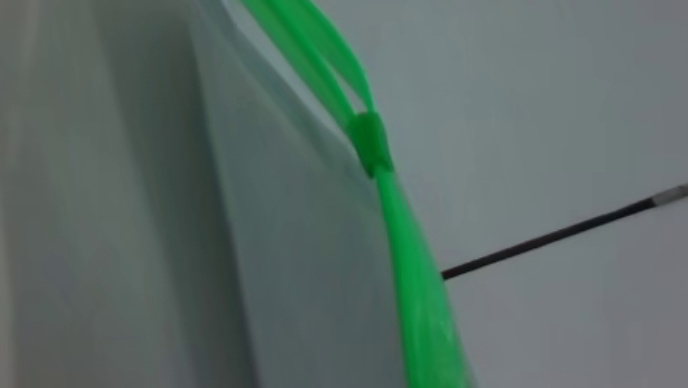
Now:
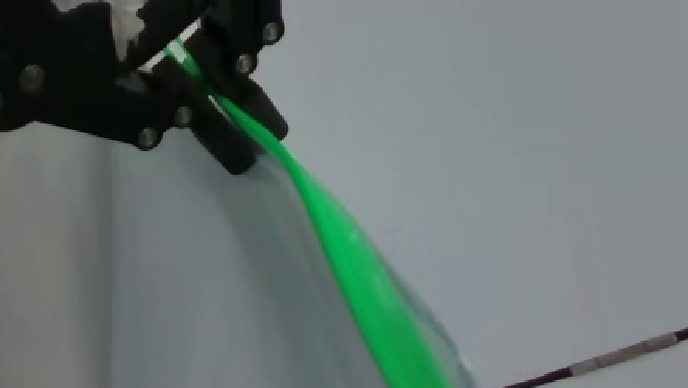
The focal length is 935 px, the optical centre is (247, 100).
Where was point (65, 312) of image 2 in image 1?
[129, 143]
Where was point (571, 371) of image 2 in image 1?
[653, 202]
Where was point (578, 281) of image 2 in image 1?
[663, 108]
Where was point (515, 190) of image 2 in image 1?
[594, 18]
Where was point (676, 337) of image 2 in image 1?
out of view
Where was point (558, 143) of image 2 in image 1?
out of view
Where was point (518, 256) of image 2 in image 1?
[597, 88]
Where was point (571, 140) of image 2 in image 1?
out of view
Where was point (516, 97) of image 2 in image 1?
out of view
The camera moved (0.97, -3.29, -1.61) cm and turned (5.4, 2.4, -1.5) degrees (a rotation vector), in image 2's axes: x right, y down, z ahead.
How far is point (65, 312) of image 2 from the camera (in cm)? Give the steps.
Same point in image 1: (129, 143)
Lens distortion: small
Corrected for the turn = (129, 143) rotated by (-5.4, -2.4, 1.5) degrees = (85, 229)
Parallax in y = 229 − 312 = -83 px
Pixels from centre = 229 − 100 = 129 px
Depth = (focal length × move down − pixels from centre × move ahead) / parallax = (935 × (-3.29) − 129 × (-1.61)) / (-83) = (-3076.15 − (-207.69)) / (-83) = -2868.46 / (-83) = 34.6 cm
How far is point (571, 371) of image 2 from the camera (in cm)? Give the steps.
Same point in image 1: (653, 202)
Lens distortion: small
Corrected for the turn = (653, 202) rotated by (-5.4, -2.4, 1.5) degrees = (609, 300)
Parallax in y = 300 − 371 = -71 px
Pixels from centre = 300 − 100 = 200 px
Depth = (focal length × move down − pixels from centre × move ahead) / parallax = (935 × (-3.29) − 200 × (-1.61)) / (-71) = (-3076.15 − (-322)) / (-71) = -2754.15 / (-71) = 38.8 cm
